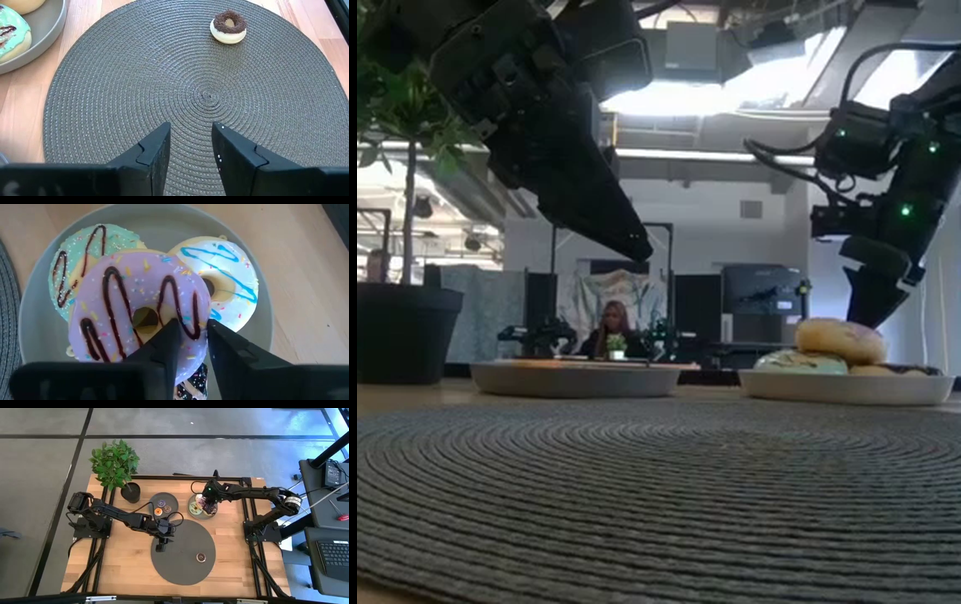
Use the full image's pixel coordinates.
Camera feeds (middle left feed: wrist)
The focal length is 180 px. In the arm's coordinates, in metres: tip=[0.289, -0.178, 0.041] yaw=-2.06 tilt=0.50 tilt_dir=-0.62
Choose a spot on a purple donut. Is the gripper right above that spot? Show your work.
Purple donut: at (131, 302)
Going straight down, the gripper lands at: (192, 332)
Offset right in the picture ~ -0.034 m
Offset up in the picture ~ 0.016 m
Picture right, in the arm's axes = (cos(yaw), sin(yaw)) = (cos(-2.06), sin(-2.06)) = (-0.470, -0.883)
Picture up, in the arm's axes = (-sin(yaw), cos(yaw)) = (0.883, -0.470)
Move = offset right * picture right + offset up * picture up = -0.034 * (-0.470, -0.883) + 0.016 * (0.883, -0.470) = (0.030, 0.023) m
Goal = tip + move = (0.289, -0.178) + (0.030, 0.023) = (0.319, -0.155) m
Distance to move = sqrt(0.030**2 + 0.023**2) = 0.038 m
Lined up (within 0.02 m)? 0.038 >= 0.02, so no
